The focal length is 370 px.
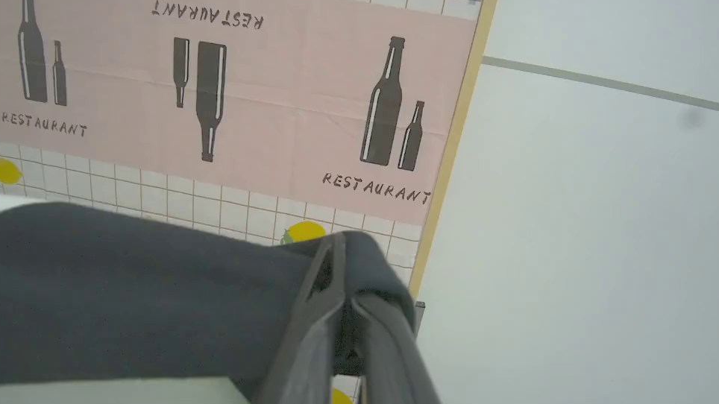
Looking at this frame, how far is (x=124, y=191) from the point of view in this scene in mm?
630

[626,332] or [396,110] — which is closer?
[396,110]

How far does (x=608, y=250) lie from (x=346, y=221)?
1.840 feet

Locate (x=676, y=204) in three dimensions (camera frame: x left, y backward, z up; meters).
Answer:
(-0.623, -0.750, -0.005)

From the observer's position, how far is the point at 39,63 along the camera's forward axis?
580 mm

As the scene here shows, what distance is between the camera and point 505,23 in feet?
2.14

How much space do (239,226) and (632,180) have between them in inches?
29.56

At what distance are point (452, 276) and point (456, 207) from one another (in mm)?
158

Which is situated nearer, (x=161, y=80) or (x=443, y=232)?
(x=161, y=80)

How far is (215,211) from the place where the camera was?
632 millimetres

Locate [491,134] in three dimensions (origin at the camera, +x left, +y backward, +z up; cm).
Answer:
(-25.0, -72.4, 12.8)

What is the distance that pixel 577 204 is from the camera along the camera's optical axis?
0.76 m

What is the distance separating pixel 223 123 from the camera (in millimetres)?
594

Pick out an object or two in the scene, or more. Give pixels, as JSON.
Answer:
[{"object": "garment", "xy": [82, 295]}]

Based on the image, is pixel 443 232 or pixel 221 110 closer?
pixel 221 110

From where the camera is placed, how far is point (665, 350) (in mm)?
842

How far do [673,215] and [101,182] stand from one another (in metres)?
1.09

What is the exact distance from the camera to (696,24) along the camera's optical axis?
0.65 meters
